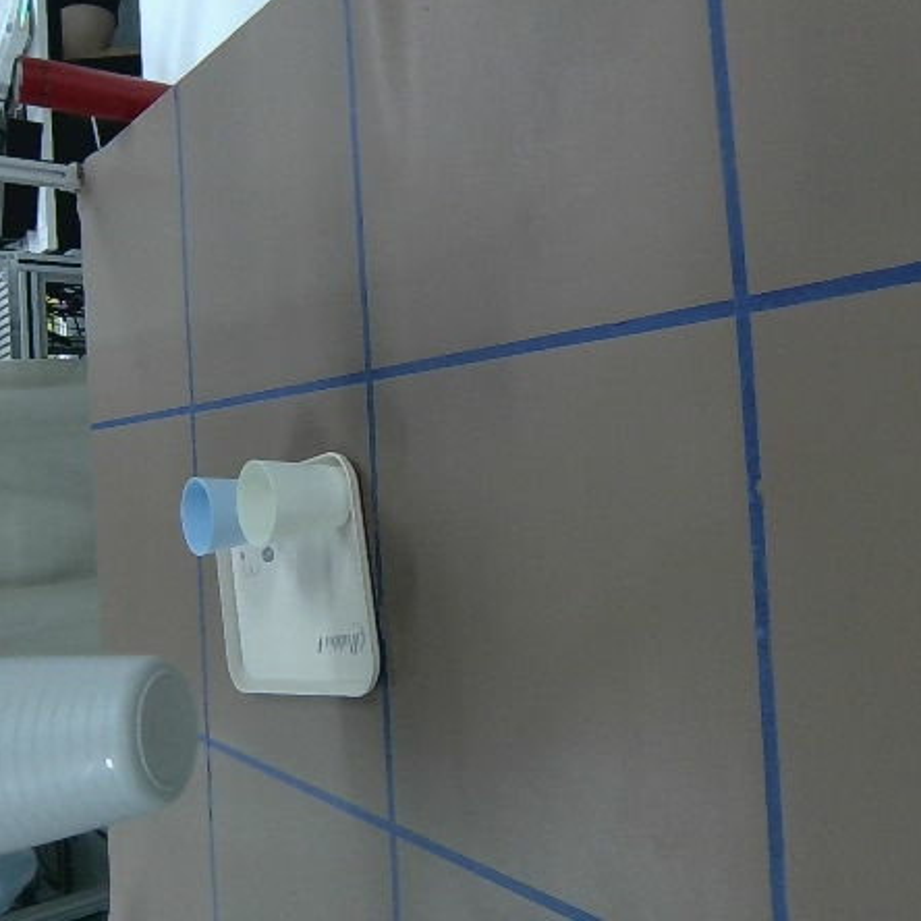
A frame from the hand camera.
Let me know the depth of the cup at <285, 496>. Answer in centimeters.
81.8 cm.
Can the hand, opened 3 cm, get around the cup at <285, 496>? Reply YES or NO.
NO.
